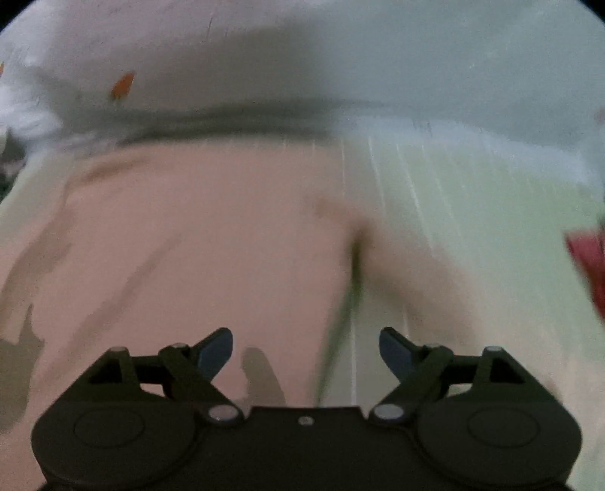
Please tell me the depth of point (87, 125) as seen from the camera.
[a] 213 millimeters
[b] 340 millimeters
[b] 340 millimeters
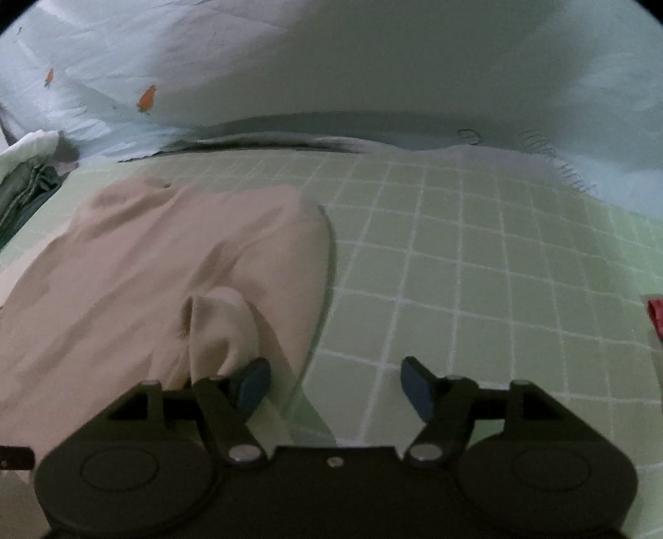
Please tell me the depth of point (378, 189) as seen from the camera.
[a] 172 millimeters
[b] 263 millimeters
[b] 263 millimeters
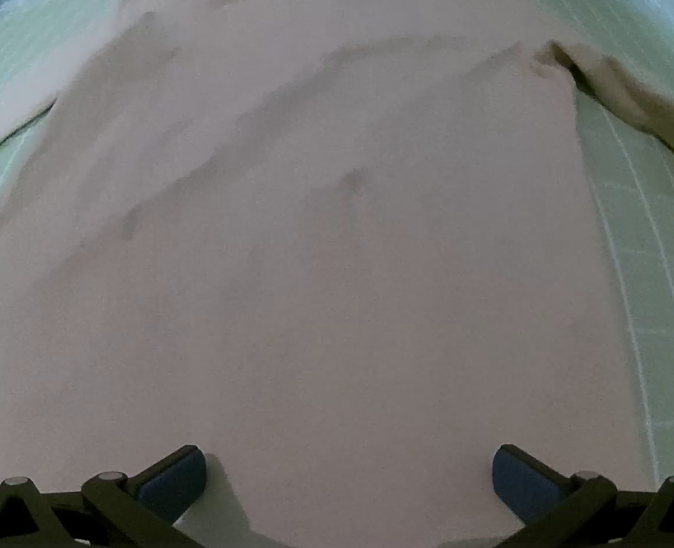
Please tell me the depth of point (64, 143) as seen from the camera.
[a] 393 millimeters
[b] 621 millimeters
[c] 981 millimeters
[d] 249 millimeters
[d] 249 millimeters
